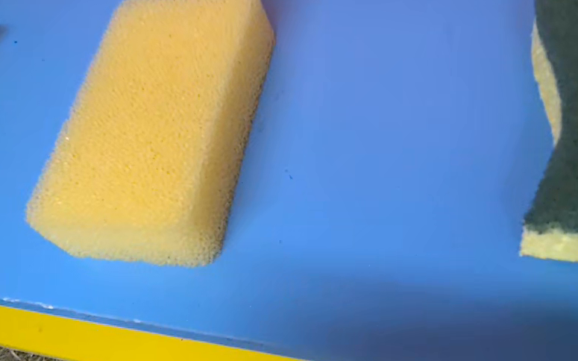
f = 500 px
the spot at (517, 324) range from camera: 14.0 cm
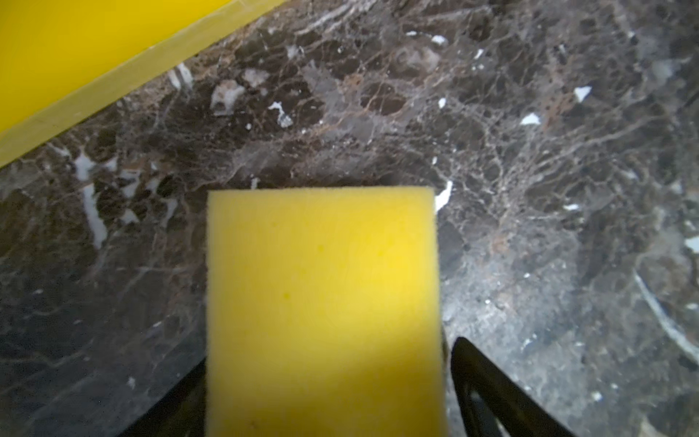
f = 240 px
the spot at (633, 55) range from camera: 11.6 cm
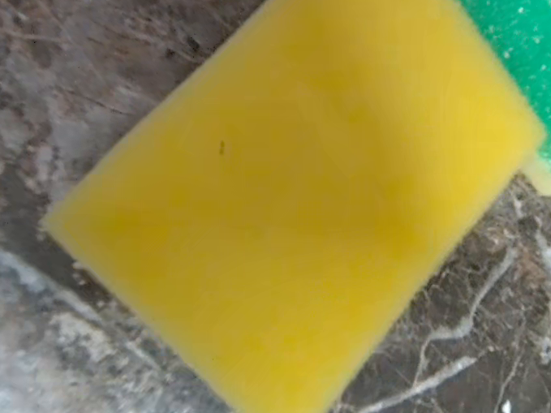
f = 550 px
the spot at (419, 236) range from camera: 12.7 cm
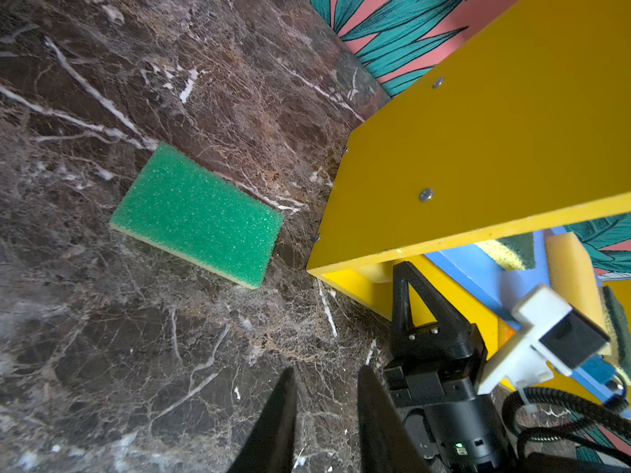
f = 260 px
the spot at (373, 178) range from camera: 25.9 cm
